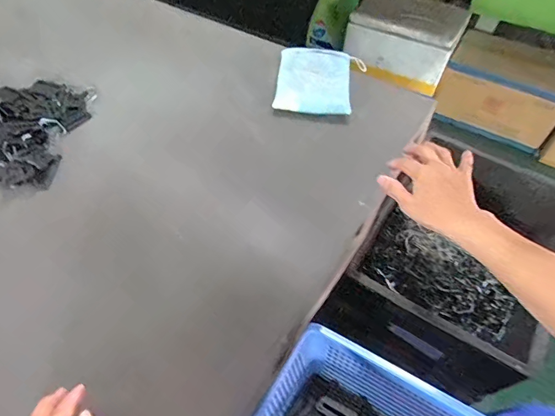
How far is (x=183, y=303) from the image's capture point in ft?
1.730

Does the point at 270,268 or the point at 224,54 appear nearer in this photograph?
the point at 270,268

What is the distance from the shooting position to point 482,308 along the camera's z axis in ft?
2.004

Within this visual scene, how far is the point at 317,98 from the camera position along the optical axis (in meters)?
0.634

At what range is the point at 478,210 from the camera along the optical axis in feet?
1.502

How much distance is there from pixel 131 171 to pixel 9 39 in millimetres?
560

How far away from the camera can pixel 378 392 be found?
0.474 metres

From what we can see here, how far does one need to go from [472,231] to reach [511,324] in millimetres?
262

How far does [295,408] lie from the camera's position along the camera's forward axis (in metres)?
0.476

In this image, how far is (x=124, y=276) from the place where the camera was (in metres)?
0.509

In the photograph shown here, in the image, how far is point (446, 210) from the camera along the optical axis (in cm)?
46.4

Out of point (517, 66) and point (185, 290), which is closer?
point (185, 290)

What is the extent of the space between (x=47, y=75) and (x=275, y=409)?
2.532 feet

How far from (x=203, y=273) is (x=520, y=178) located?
1.780ft

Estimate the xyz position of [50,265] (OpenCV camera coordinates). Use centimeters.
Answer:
(-28.0, 7.1, 47.8)

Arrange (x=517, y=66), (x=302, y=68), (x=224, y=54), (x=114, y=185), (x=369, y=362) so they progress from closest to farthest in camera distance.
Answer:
(x=369, y=362), (x=114, y=185), (x=302, y=68), (x=224, y=54), (x=517, y=66)

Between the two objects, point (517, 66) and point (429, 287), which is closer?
point (429, 287)

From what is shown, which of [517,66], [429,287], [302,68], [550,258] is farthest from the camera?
[517,66]

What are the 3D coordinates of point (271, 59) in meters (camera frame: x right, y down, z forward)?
(-0.013, -0.267, 0.727)

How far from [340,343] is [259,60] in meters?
0.512

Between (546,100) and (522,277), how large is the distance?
139.3 cm

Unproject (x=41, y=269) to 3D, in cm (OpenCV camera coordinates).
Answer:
(-28.8, 7.5, 47.3)

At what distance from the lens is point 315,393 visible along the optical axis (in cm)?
49.0
